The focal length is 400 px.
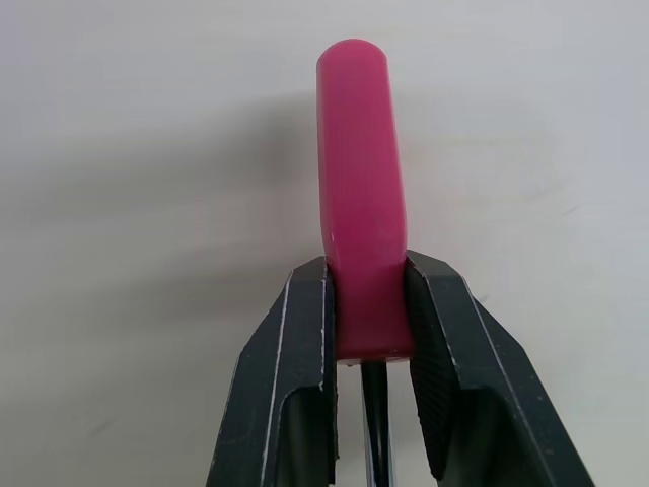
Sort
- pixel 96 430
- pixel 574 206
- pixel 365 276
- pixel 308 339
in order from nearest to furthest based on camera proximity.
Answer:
pixel 308 339 < pixel 365 276 < pixel 96 430 < pixel 574 206

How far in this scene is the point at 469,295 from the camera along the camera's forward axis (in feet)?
0.231

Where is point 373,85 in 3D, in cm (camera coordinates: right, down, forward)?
(1.2, -3.9, 9.9)

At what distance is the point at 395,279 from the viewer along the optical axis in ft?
0.275

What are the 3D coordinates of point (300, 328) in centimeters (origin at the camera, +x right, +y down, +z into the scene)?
(-0.4, 1.4, 6.6)

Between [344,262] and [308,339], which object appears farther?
[344,262]

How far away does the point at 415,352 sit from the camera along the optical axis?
3.08 inches

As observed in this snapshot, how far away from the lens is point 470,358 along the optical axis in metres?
0.060

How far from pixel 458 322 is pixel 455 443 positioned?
19 mm

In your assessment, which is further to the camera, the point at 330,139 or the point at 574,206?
the point at 574,206

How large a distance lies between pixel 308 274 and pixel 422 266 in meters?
0.023

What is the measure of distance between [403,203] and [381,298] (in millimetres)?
23

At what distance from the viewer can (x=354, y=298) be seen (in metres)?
0.083

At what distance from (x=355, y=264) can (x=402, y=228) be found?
1.3 centimetres

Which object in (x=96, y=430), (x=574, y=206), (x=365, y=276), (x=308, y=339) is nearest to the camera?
(x=308, y=339)

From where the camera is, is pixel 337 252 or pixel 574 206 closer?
pixel 337 252

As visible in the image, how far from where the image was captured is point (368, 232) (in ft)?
0.283

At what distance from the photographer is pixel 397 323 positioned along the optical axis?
0.080 meters

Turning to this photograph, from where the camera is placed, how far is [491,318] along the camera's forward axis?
66mm

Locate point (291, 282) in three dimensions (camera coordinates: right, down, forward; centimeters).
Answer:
(-0.7, 0.8, 7.8)

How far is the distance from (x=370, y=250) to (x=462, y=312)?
25 mm

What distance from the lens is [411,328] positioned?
8.0cm
